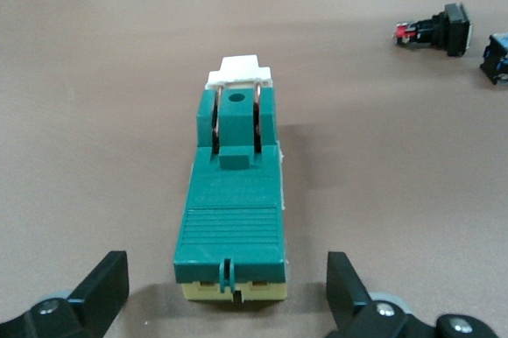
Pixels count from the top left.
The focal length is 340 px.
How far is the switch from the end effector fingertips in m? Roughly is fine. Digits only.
0.04

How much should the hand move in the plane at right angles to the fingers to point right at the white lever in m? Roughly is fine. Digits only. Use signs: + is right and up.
(0.01, 0.10)

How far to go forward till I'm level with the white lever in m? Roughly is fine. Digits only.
0.05

